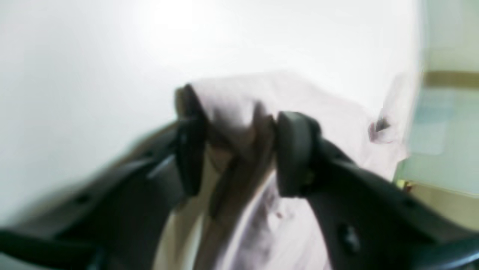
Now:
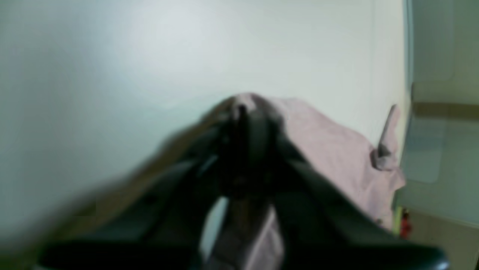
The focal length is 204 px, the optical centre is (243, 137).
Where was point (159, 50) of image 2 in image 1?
[129, 25]
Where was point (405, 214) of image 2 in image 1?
[407, 187]
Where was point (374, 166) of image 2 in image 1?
[372, 139]
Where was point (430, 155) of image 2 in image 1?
[438, 126]
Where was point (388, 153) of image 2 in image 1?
[388, 126]
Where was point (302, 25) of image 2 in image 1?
out of view
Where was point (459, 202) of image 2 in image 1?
[465, 173]
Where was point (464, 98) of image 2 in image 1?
[477, 65]
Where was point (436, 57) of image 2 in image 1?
[447, 21]
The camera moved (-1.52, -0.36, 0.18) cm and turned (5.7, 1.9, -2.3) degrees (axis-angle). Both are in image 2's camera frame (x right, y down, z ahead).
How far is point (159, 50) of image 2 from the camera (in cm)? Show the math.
In image 1: (129, 25)
Lens distortion: small
Without the rotation = (129, 25) rotated by (-5.7, -1.9, 2.3) degrees = (130, 44)
Shift in x = 130 - 159 = -29 px
Pixels from centre = 130 - 243 = -113 px
Depth = (focal length · move right - pixels from centre · move ahead) / shift = (204 · (-1.52) - (-113) · 0.18) / (-29) = (-310.08 - (-20.34)) / (-29) = -289.74 / (-29) = 10.0 cm
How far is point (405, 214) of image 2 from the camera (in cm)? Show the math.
In image 1: (407, 187)
Lens distortion: small
Without the rotation = (407, 187) rotated by (-5.7, -1.9, 2.3) degrees = (398, 214)
Shift in x = 398 - 405 = -7 px, too small to triangulate
Depth ≈ 94.3 cm
